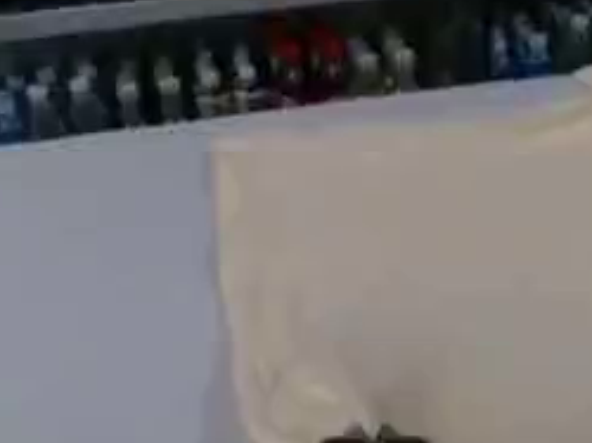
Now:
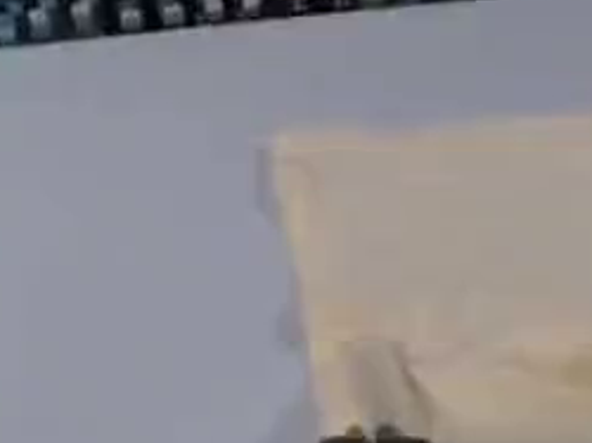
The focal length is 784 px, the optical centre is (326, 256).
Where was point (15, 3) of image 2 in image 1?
[14, 79]
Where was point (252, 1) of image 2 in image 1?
[247, 71]
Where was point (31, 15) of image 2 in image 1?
[30, 90]
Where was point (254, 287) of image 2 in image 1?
[227, 409]
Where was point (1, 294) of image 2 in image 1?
out of view
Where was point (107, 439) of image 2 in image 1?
out of view
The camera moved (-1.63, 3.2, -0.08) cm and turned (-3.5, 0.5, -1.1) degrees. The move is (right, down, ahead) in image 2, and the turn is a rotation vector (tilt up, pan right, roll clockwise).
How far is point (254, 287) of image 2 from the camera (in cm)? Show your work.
Match in image 1: (227, 409)
Lens distortion: small
Corrected for the turn = (227, 409) rotated by (3.5, -0.5, 1.1) degrees = (219, 358)
Parallax in y = 358 - 287 = 71 px
Pixels from centre = 358 - 256 = 102 px
Depth = (focal length * move down - pixels from centre * move ahead) / parallax = (784 * 3.2 - 102 * (-0.08)) / 71 = (2508.8 - (-8.16)) / 71 = 2516.96 / 71 = 35.5 cm
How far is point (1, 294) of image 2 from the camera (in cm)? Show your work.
Match in image 1: out of view, so can't triangulate
Depth by eye ≈ 36.0 cm
